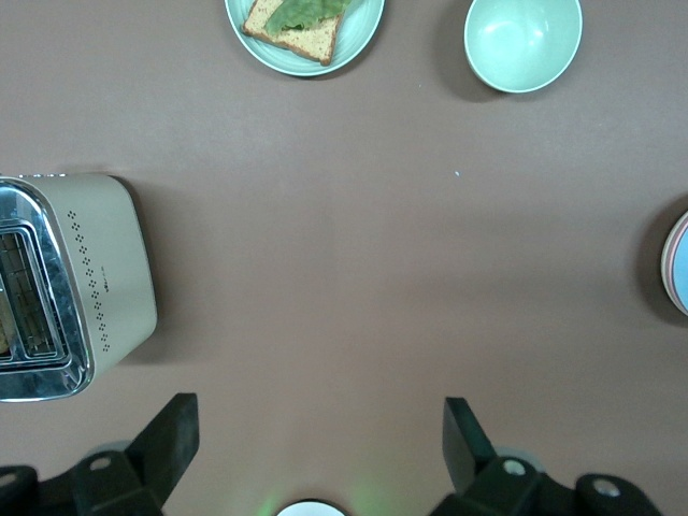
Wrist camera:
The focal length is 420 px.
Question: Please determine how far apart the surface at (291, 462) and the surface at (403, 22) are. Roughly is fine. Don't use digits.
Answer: Six hundred seventy-five millimetres.

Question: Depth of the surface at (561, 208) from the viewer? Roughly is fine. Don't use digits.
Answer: Five hundred seventy-five millimetres.

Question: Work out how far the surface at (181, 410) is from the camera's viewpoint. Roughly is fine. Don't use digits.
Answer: One hundred thirty-six millimetres.

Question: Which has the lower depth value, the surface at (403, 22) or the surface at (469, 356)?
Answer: The surface at (403, 22).

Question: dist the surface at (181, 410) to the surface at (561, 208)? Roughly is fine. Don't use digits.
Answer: Five hundred seventy-seven millimetres.

